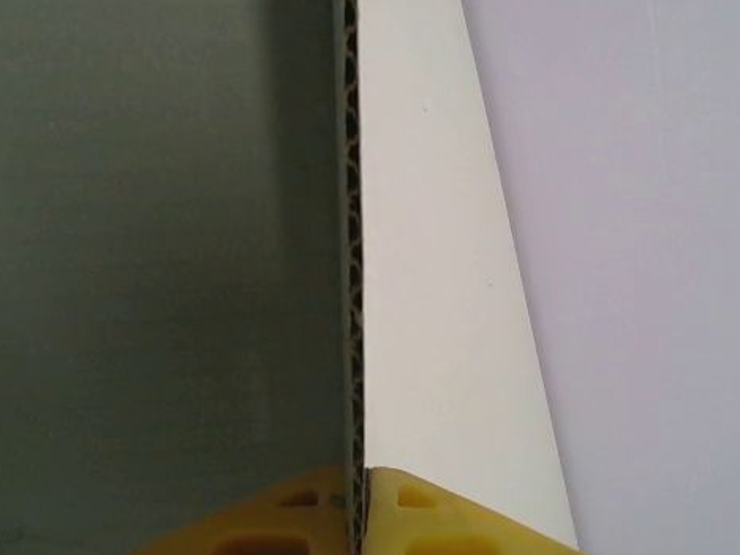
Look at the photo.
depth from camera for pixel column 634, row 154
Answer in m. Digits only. 0.438
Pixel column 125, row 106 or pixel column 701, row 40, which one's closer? pixel column 125, row 106
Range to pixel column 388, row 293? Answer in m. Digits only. 0.314
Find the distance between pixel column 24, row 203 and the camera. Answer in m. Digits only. 0.098
